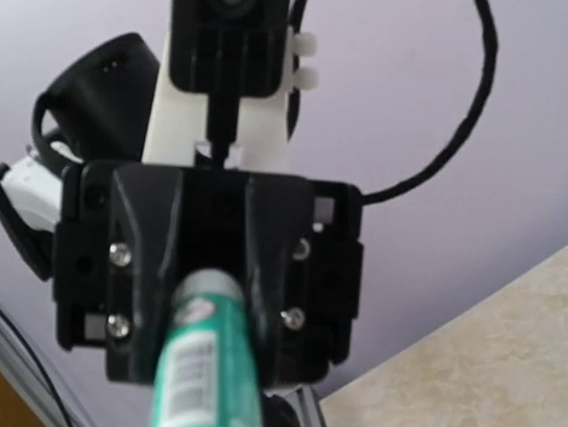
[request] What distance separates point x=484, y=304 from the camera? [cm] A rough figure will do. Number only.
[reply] 73
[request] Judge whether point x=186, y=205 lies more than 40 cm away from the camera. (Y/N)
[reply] N
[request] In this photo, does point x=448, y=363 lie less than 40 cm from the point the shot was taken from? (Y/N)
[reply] N
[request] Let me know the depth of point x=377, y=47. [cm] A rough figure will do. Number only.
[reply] 70
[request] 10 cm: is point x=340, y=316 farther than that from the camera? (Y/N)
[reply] Y
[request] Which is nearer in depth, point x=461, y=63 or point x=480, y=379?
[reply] point x=480, y=379
